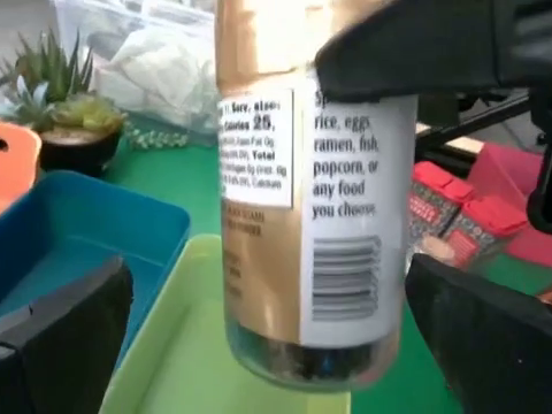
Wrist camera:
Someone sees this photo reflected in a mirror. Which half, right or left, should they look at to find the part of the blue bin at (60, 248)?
Right.
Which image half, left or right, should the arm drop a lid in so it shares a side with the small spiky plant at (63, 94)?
Left.
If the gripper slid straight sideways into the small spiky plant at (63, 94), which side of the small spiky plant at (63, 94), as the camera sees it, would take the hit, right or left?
Right.
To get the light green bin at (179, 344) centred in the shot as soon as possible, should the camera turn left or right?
Left.
